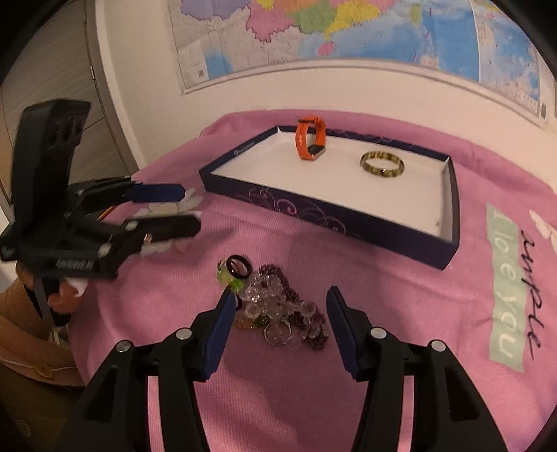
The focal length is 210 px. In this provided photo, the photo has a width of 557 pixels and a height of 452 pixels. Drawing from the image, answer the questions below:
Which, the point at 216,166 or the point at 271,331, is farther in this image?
the point at 216,166

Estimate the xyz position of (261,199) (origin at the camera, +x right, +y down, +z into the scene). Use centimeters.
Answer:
(-1.9, -4.3, 21.9)

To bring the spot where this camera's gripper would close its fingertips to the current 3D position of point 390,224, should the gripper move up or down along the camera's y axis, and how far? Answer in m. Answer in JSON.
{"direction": "up", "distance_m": 0.048}

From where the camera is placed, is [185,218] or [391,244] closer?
[185,218]

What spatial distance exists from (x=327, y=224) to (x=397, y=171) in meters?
0.135

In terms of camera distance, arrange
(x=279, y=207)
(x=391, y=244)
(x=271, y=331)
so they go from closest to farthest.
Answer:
(x=271, y=331) → (x=391, y=244) → (x=279, y=207)

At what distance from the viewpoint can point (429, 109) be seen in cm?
24.3

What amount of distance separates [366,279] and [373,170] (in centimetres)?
15.5

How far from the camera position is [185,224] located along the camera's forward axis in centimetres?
13.5

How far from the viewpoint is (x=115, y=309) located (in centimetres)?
15.6

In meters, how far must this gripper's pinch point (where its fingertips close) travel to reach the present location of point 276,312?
0.011

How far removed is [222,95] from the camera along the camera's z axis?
0.479 metres

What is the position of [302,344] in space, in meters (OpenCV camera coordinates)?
(0.015, 0.066, 0.124)

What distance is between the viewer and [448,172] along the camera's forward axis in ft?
0.661

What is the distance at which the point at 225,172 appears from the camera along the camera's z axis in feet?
0.949

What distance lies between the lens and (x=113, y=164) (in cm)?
93.9

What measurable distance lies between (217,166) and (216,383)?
0.867 feet

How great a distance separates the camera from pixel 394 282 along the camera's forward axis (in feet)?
0.465

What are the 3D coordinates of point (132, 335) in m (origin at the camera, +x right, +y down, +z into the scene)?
(-0.125, 0.081, 0.137)

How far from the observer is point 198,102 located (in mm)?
541

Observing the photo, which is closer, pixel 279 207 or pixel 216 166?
pixel 279 207

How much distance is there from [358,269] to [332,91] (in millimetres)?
358

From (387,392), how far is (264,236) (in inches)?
6.55

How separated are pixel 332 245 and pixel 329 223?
2.1 cm

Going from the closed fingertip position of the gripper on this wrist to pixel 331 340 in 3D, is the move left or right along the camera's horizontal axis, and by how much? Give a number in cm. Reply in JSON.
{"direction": "right", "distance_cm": 3.2}

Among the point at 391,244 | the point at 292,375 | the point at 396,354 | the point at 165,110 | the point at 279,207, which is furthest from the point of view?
the point at 165,110

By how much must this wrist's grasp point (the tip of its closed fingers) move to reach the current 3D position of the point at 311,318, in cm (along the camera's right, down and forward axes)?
(1.9, 1.2, -0.4)
